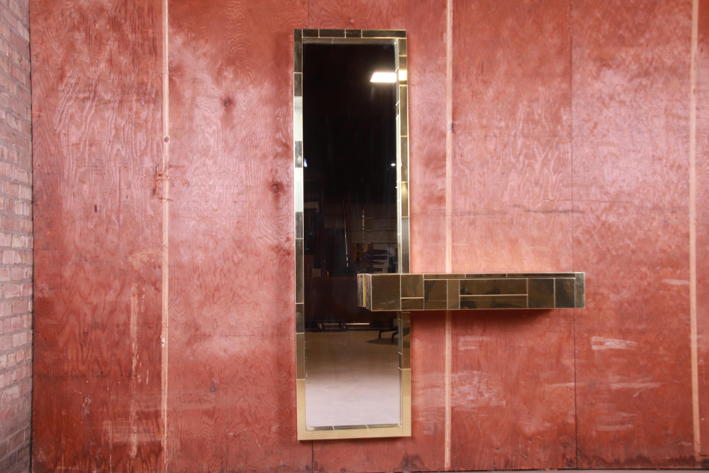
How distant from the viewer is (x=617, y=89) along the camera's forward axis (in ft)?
6.40

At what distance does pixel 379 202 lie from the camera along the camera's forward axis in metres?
1.87

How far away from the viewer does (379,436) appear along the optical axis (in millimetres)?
1868

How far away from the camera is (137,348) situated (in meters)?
1.86

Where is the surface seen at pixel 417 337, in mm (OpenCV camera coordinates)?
(262, 420, 1907)

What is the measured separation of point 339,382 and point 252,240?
669mm

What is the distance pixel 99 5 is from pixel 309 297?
146 centimetres

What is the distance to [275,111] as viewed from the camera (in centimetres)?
189

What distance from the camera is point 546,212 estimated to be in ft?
6.35

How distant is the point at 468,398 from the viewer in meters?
1.91

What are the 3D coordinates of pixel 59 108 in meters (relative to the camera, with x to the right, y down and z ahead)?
(-1.19, -0.52, 1.86)

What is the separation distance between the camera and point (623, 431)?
192 centimetres

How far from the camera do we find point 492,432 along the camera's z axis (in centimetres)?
191

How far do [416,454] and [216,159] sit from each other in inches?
57.8

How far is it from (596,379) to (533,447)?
0.39m

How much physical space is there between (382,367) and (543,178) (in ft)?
3.39

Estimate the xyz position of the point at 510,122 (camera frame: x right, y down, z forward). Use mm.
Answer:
(655, -479, 1933)

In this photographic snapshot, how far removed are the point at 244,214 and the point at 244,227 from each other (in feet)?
0.17
